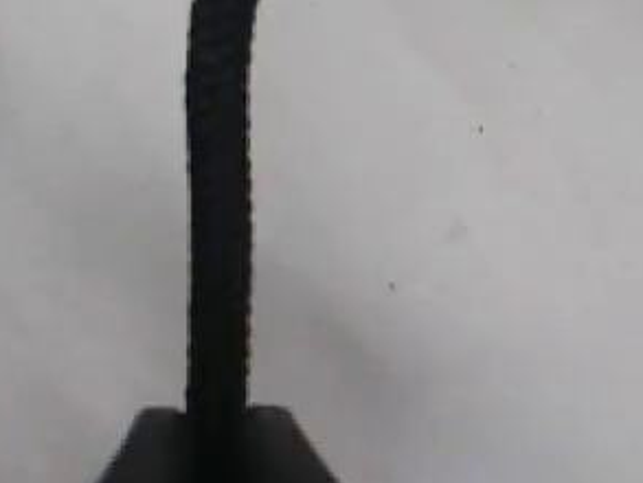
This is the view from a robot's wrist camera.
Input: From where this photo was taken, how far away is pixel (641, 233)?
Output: Approximately 8.1 in.
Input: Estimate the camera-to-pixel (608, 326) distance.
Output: Approximately 8.1 in.
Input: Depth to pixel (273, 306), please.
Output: Approximately 7.8 in.
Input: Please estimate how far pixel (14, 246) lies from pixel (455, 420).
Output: Approximately 3.4 in.
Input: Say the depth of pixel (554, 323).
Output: Approximately 8.0 in.
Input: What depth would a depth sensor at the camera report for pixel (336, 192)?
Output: Approximately 7.8 in.
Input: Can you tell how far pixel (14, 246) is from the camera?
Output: Approximately 7.6 in.
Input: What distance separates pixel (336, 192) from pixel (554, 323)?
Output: Approximately 1.8 in.
